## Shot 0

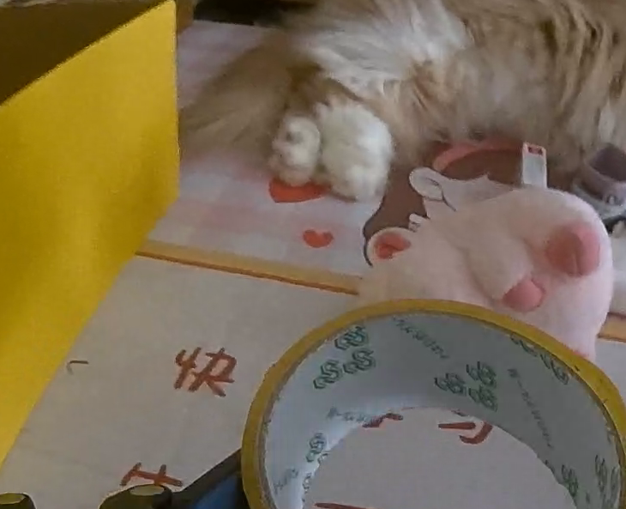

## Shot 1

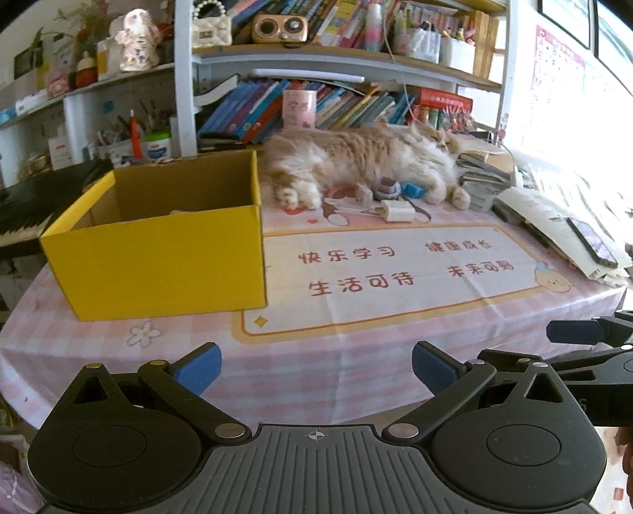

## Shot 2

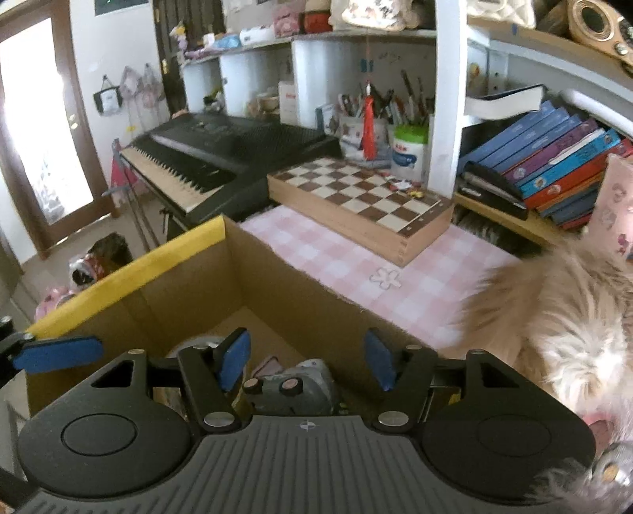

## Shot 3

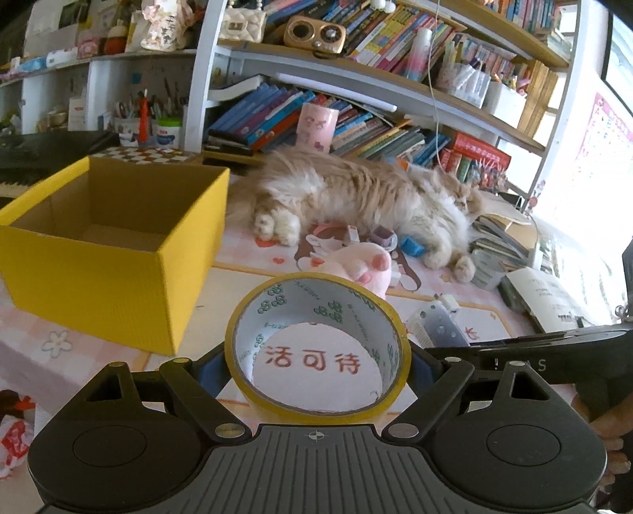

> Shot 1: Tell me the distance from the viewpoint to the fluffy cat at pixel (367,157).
roughly 574 millimetres
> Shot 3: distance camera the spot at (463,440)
roughly 52 millimetres
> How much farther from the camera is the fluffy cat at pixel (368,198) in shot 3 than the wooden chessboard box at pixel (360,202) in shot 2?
123 millimetres
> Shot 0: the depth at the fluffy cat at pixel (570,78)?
roughly 391 millimetres
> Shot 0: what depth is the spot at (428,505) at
roughly 215 millimetres
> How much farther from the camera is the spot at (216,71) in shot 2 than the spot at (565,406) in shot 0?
966 millimetres
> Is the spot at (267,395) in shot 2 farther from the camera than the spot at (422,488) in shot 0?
no
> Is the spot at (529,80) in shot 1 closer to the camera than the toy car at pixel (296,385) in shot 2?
no
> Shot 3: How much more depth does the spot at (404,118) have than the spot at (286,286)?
roughly 563 millimetres
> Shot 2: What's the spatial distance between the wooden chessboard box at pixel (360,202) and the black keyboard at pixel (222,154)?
roughly 397 millimetres
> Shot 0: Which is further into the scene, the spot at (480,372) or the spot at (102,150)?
the spot at (102,150)
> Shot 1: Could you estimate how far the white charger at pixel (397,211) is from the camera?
roughly 476 millimetres
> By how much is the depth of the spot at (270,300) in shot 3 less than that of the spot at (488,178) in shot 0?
248 millimetres
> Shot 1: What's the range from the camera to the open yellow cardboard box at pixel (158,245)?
roughly 233 millimetres
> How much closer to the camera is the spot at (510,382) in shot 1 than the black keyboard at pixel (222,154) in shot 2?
563 millimetres
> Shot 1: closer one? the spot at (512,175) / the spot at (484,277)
the spot at (484,277)
